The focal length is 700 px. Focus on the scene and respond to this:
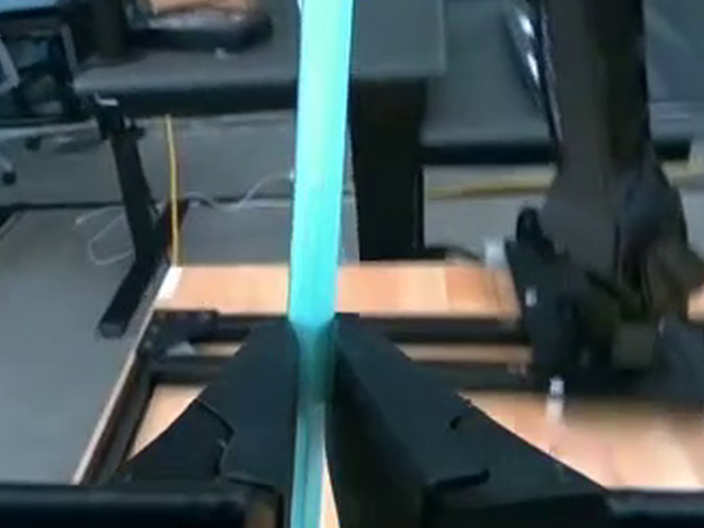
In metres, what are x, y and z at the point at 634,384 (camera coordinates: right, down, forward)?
(0.196, 0.084, 0.533)

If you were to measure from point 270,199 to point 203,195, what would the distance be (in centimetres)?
26.4

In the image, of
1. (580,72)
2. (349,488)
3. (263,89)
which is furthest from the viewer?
(263,89)

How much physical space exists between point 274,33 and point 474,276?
44.9 cm

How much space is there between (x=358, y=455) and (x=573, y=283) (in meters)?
0.484

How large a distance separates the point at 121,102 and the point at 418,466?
0.847 m

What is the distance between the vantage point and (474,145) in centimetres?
81.1

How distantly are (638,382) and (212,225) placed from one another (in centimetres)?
195.3

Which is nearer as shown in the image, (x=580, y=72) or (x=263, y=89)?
(x=580, y=72)

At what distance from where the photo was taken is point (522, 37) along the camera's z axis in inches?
40.21

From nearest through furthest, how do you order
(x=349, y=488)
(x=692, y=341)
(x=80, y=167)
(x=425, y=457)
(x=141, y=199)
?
(x=425, y=457) → (x=349, y=488) → (x=692, y=341) → (x=141, y=199) → (x=80, y=167)

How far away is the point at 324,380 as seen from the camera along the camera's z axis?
9.8 centimetres

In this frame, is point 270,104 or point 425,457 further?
point 270,104

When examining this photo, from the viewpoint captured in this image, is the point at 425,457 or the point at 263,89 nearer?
the point at 425,457

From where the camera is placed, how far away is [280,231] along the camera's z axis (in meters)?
2.300

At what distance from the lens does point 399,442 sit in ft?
0.226

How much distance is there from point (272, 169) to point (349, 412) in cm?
263.8

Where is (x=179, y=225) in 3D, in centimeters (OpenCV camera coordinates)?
(-60.1, -13.5, 236.3)

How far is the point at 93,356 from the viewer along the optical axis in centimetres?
185.3

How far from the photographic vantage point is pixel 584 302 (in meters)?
0.531

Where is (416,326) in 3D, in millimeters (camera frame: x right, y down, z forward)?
(50, 51, 595)

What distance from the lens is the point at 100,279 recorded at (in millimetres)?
2162

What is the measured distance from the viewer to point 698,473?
0.495 m
